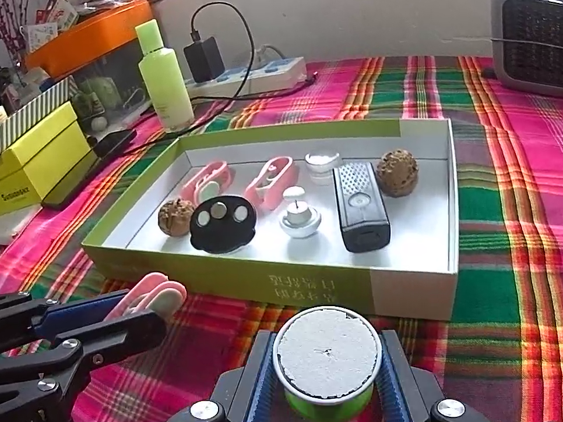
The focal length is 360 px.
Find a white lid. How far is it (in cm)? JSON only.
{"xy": [328, 365], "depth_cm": 10.5}
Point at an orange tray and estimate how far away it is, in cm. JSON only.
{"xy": [90, 36], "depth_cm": 43.7}
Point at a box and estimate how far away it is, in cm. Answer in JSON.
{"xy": [326, 286], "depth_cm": 16.7}
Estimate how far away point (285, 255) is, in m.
0.217
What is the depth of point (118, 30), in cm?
47.4
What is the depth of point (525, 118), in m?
0.293
